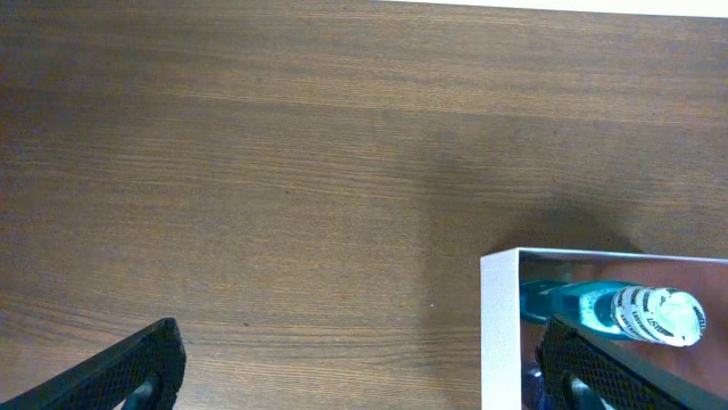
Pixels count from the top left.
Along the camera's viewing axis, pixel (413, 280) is 38.2 cm out.
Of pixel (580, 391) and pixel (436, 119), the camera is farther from pixel (436, 119).
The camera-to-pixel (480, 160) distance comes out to 41.2 cm.
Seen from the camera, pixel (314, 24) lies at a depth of 45.4 cm.
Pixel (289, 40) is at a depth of 44.9 cm.
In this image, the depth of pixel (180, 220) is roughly 39.8 cm.
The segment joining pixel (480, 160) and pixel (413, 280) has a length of 15.4 cm.
